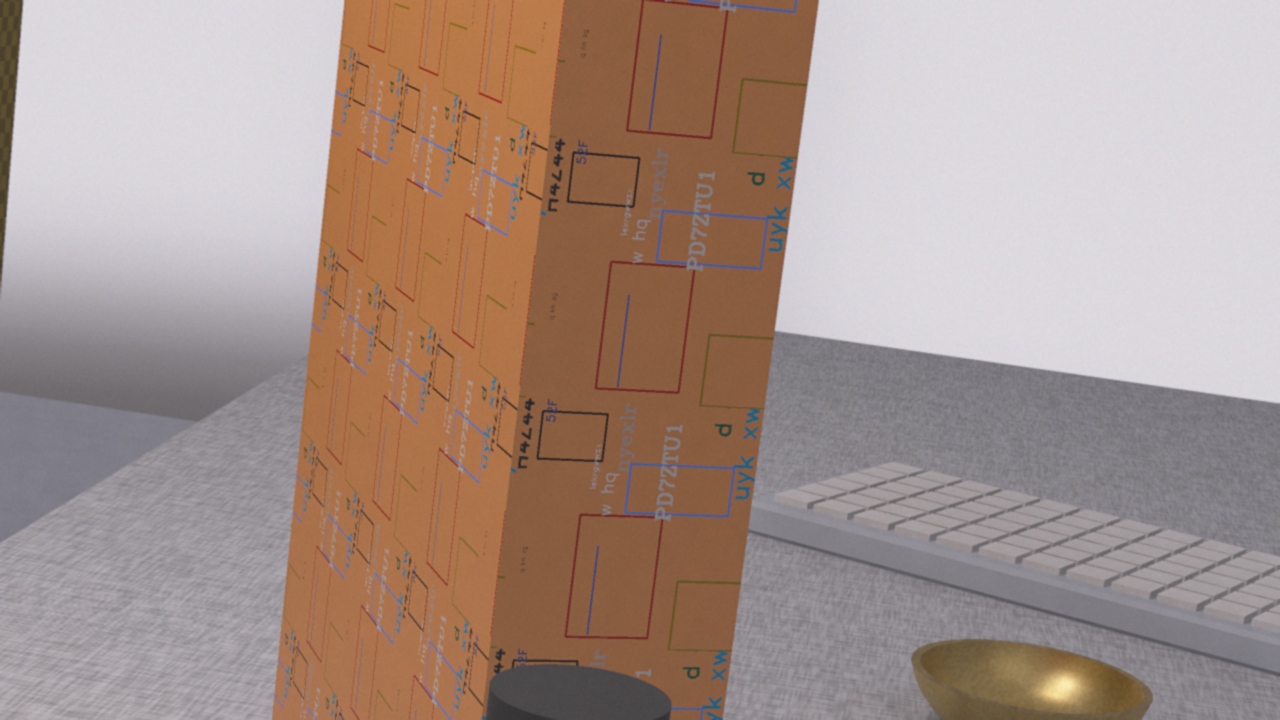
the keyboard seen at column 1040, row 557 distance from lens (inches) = 40.3
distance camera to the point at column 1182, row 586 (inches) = 39.6
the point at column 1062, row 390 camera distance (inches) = 59.4
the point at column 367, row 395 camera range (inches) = 25.5
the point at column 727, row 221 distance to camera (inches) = 21.1
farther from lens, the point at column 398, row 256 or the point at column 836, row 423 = point at column 836, row 423
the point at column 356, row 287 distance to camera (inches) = 26.2
